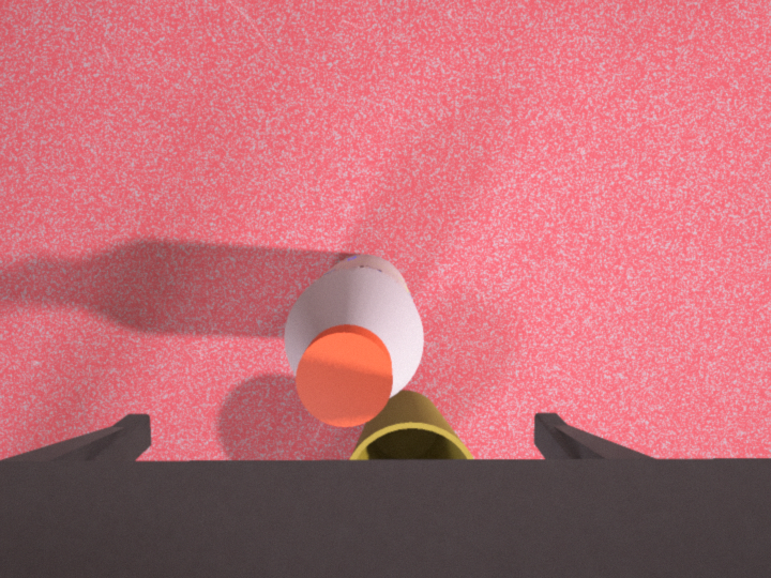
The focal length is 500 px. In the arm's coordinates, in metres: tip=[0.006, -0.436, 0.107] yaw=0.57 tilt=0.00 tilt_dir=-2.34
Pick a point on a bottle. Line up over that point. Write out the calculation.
Bottle: pixel (351, 354)
Spot straight below the gripper: (348, 402)
Gap right in the image ~ 0.001 m
Gap up in the image ~ 0.015 m
Image right, in the arm's axes = (cos(yaw), sin(yaw)) = (cos(0.57), sin(0.57)) = (0.842, 0.540)
Image up, in the arm's axes = (-sin(yaw), cos(yaw)) = (-0.540, 0.842)
Move = gap right * image right + gap up * image up = 0.001 * (0.842, 0.540) + 0.015 * (-0.540, 0.842) = (-0.007, 0.013) m
Goal = tip + move = (0.006, -0.436) + (-0.007, 0.013) = (-0.001, -0.423) m
Length of the move = sqrt((-0.007)**2 + 0.013**2) = 0.015 m
Lined up before moving (within 0.02 m)? 0.015 < 0.02, so yes
